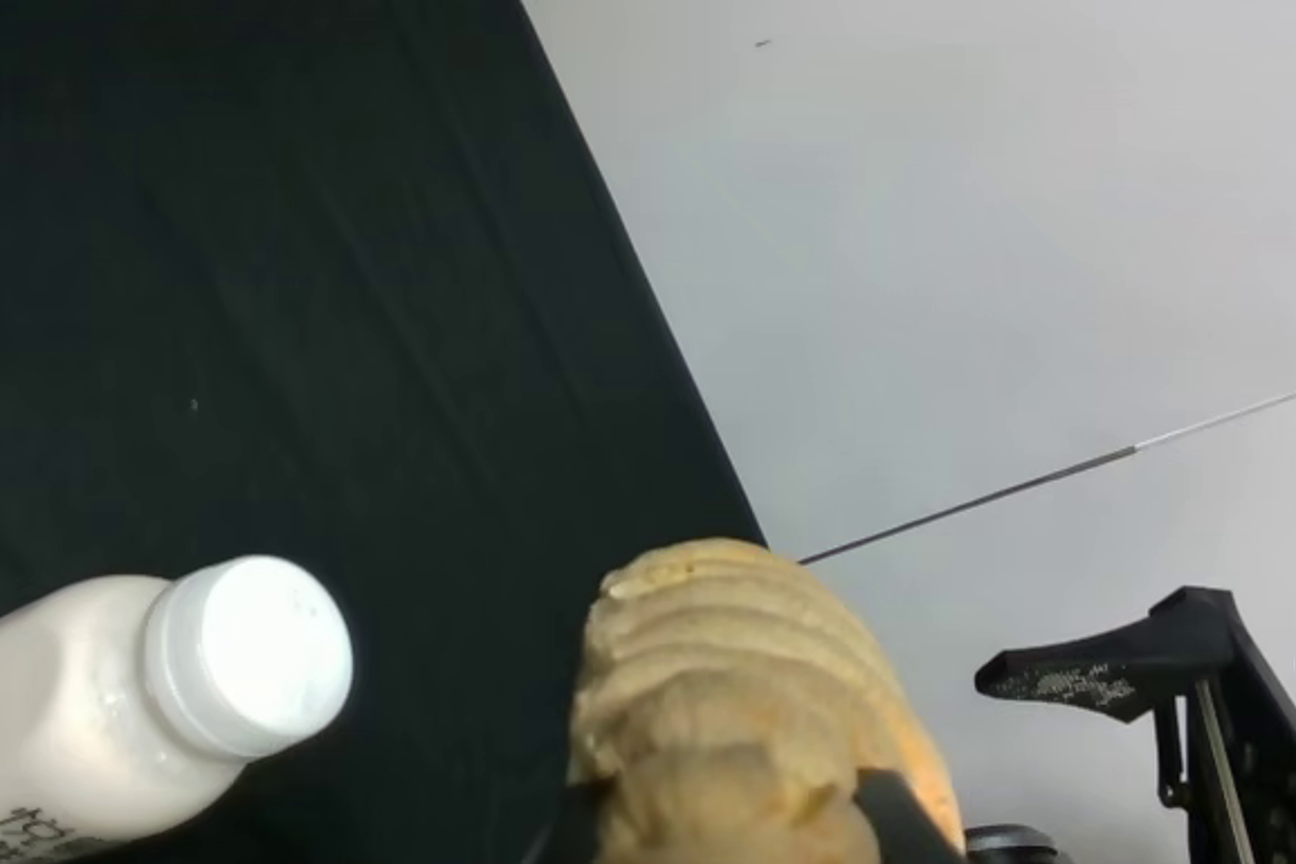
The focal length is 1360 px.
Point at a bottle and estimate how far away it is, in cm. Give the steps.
Position in the image: (108, 710)
Edge pixels: (88, 583), (170, 827)
Size in pixels = sqrt((170 - 88)^2 + (827 - 583)^2) = 257 px
Real size ≈ 4.9 cm
Depth = focal length * real size / size in pixels = 1360 * 4.9 / 257 = 25.9 cm
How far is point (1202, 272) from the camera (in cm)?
69.5
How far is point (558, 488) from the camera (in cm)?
62.6
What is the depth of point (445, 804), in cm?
48.3
